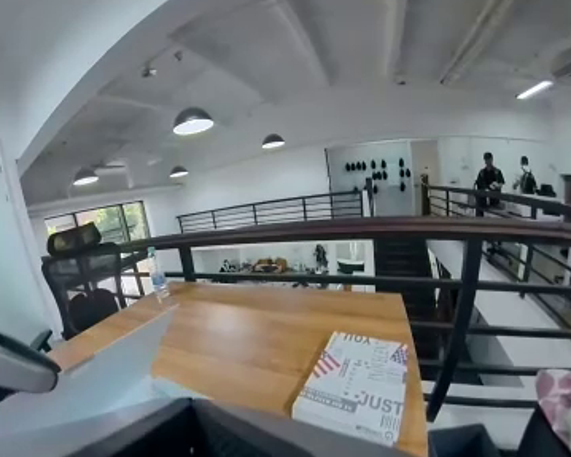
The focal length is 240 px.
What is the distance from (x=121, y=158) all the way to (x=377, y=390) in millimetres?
6177

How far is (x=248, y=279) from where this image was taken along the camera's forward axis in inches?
44.61

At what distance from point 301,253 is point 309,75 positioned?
438.3 centimetres

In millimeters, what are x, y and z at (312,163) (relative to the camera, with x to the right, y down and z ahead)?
(748, -1727, 6747)

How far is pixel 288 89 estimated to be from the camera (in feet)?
18.512

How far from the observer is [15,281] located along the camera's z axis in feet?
4.509

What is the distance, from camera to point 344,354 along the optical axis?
0.473m

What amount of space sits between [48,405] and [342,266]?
275.42 inches

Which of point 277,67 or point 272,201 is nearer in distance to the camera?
point 277,67

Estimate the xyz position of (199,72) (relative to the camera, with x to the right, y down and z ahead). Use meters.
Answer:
(-1.289, -2.827, 3.878)

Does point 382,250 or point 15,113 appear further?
point 382,250

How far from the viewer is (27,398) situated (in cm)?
9.2

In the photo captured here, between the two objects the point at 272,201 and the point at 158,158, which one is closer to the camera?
the point at 158,158

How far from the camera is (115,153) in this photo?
4.902 m

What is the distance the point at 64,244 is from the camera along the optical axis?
103.3 cm

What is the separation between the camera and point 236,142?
21.895ft

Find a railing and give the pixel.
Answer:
[449,253]

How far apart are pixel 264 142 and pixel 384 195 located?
3956 mm
